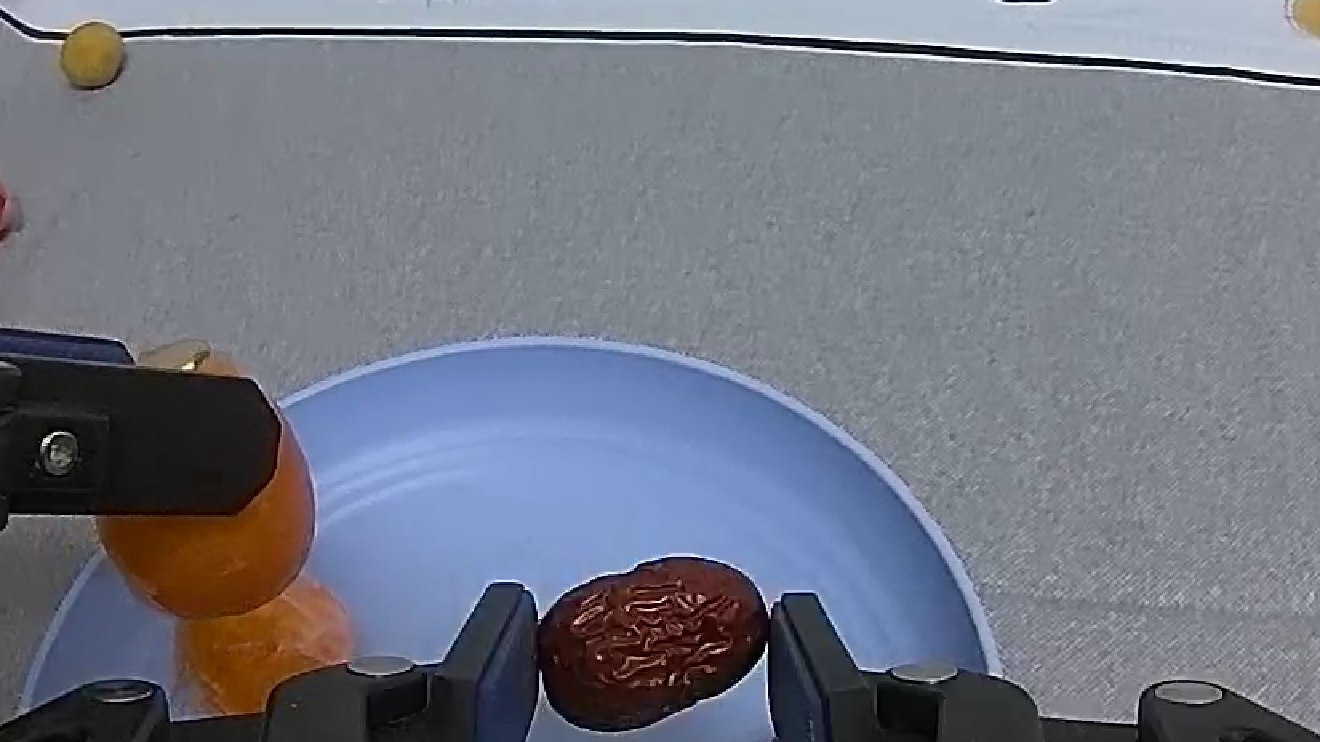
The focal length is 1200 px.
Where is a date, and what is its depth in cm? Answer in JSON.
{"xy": [655, 643], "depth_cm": 14.0}
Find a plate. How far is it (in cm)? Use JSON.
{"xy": [508, 419], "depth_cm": 27.8}
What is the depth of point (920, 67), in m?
0.382
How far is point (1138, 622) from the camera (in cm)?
23.9
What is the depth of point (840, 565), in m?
0.245
